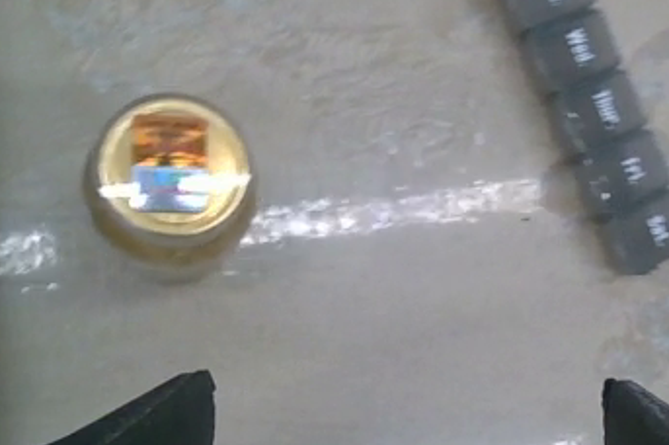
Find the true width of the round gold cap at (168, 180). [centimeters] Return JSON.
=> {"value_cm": 4.2}
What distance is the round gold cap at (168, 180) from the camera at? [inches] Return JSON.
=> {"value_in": 7.7}
